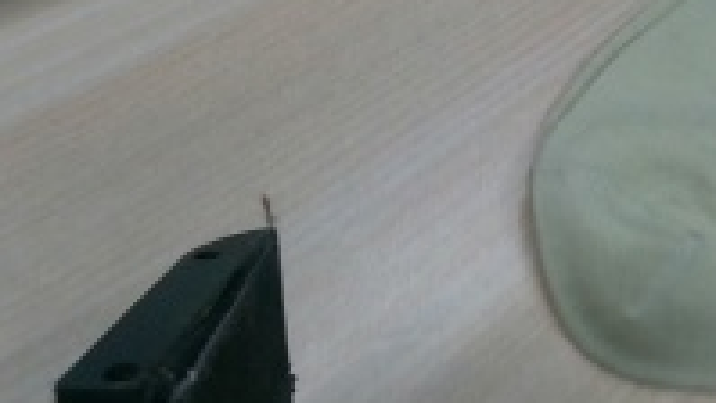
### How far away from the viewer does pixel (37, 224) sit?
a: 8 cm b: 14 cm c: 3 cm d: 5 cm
b: 14 cm

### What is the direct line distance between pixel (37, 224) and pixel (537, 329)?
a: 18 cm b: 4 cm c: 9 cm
c: 9 cm

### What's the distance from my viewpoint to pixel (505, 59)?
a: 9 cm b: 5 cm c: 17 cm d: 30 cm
c: 17 cm

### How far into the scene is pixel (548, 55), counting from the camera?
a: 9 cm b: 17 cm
b: 17 cm

